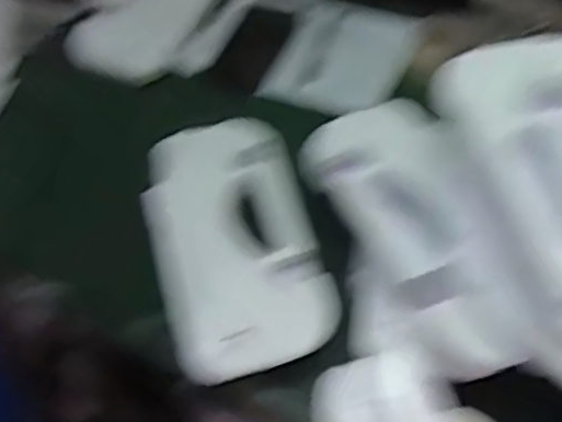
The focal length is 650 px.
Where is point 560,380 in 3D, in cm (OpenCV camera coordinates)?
(18.1, 11.0, 41.3)

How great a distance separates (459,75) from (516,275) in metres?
0.168

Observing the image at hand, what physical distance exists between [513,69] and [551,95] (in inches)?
1.44

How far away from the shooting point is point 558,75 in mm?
481

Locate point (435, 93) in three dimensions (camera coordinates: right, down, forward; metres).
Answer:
(0.126, -0.095, 0.529)

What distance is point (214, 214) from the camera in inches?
24.05

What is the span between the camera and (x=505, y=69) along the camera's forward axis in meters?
0.495

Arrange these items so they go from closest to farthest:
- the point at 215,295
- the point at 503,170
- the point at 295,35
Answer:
the point at 503,170, the point at 215,295, the point at 295,35

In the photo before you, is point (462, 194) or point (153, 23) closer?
point (462, 194)

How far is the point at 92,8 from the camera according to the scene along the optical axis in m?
0.891

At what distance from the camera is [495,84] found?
493 mm

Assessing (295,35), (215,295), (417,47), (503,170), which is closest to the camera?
(503,170)

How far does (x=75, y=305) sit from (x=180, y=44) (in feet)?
1.513

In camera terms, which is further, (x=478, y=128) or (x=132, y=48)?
(x=132, y=48)

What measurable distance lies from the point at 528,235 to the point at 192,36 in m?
0.551

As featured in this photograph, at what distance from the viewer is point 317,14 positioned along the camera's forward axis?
0.893m

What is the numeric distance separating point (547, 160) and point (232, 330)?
274 millimetres

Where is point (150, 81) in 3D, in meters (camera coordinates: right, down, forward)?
(-0.162, -0.160, 0.817)

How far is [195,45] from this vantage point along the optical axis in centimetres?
84.8

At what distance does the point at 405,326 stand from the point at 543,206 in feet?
0.443

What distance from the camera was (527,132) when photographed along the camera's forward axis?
47.3 centimetres

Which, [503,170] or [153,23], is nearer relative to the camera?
[503,170]

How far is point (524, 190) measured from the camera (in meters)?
0.459
